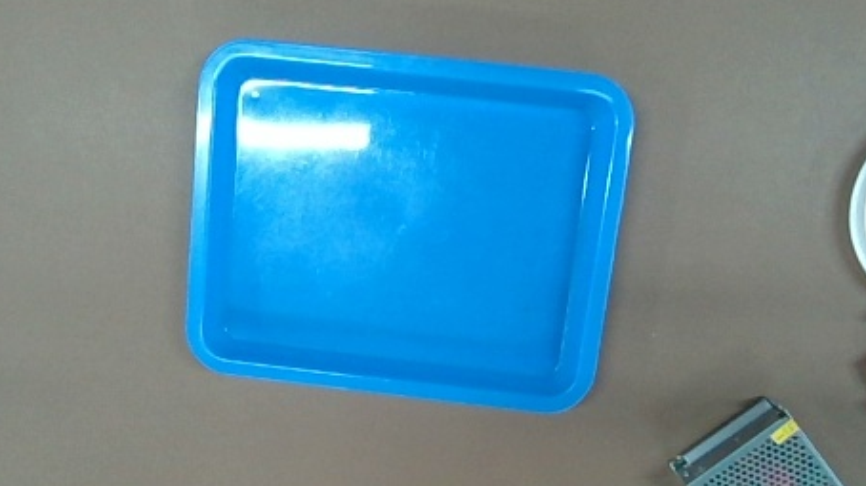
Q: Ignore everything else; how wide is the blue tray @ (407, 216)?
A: 0.330 meters.
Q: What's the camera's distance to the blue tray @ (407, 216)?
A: 0.602 meters.
